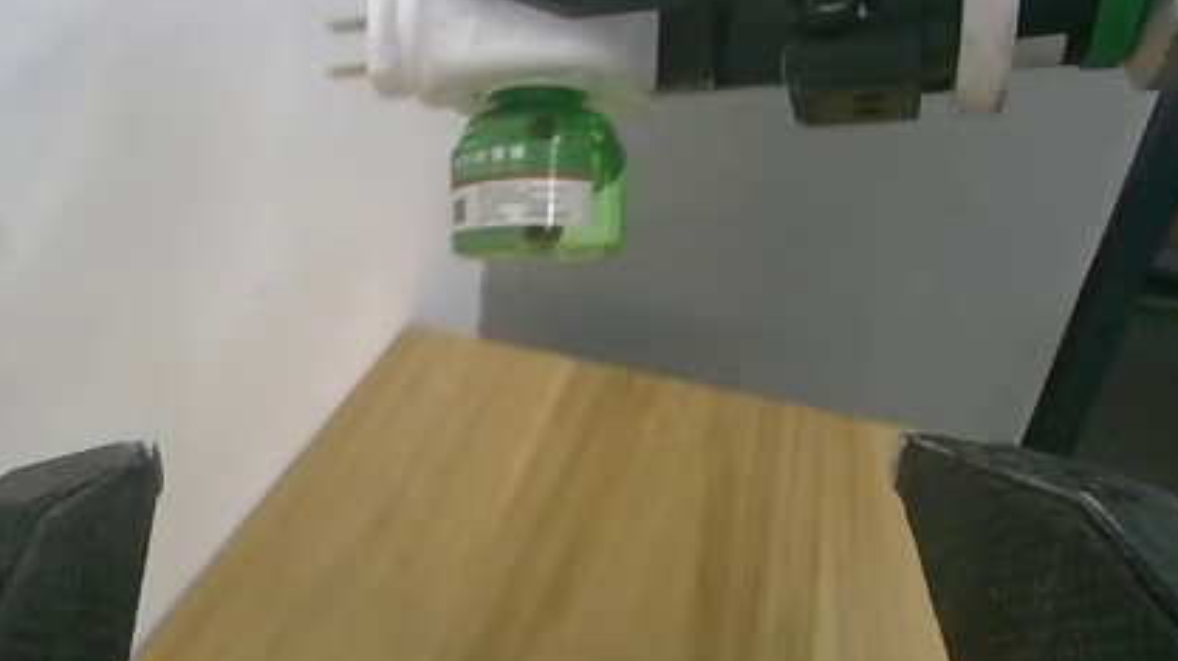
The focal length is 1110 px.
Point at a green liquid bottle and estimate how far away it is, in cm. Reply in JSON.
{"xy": [538, 159], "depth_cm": 23.3}
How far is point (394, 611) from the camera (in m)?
0.47
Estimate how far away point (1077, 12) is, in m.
0.21
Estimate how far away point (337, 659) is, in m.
0.44
